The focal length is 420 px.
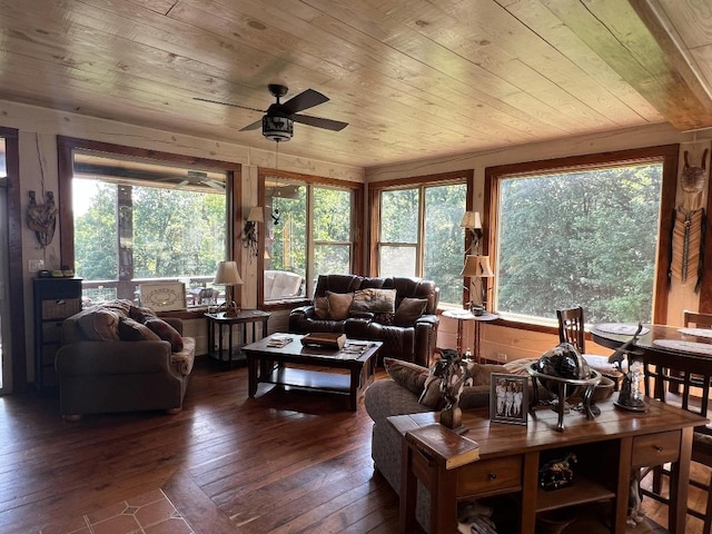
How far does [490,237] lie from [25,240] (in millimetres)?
4815

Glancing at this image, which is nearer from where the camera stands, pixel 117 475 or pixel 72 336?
pixel 117 475

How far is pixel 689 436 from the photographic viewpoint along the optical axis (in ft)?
5.98

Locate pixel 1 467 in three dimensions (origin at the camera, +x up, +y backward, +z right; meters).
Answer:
(-1.24, -2.58, -2.18)

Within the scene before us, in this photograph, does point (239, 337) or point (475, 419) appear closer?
point (475, 419)

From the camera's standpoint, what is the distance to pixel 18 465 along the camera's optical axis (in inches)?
103

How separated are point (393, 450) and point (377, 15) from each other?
2.28 m

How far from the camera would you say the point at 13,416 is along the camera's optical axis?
331cm

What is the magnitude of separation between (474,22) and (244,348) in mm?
3049

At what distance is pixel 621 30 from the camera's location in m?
1.94

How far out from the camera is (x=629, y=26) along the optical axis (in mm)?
1900

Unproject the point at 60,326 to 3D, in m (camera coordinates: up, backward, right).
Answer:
(-0.53, -3.76, -2.65)

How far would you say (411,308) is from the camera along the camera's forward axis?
5098mm

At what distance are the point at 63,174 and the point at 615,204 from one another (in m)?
5.39

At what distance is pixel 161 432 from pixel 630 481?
2.95 meters

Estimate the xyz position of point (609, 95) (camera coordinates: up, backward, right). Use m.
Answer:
(1.27, -3.09, 1.87)

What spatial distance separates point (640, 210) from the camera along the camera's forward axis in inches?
159

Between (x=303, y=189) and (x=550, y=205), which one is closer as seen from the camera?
(x=550, y=205)

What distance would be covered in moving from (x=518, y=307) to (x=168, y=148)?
14.4 ft

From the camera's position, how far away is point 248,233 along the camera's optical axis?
5.30 meters

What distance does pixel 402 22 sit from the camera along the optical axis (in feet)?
6.96

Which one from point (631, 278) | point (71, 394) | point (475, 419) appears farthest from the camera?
point (631, 278)

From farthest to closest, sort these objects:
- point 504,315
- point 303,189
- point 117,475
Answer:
point 303,189 → point 504,315 → point 117,475
